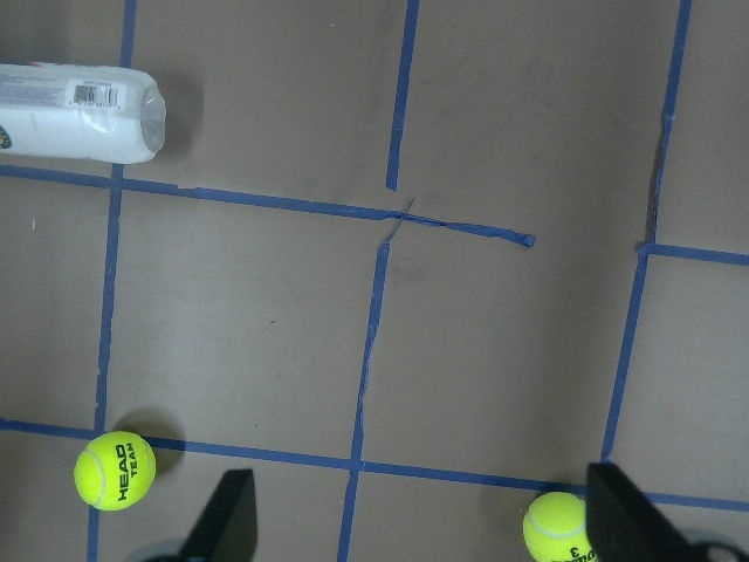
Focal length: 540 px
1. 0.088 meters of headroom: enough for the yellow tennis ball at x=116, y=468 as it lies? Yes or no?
Yes
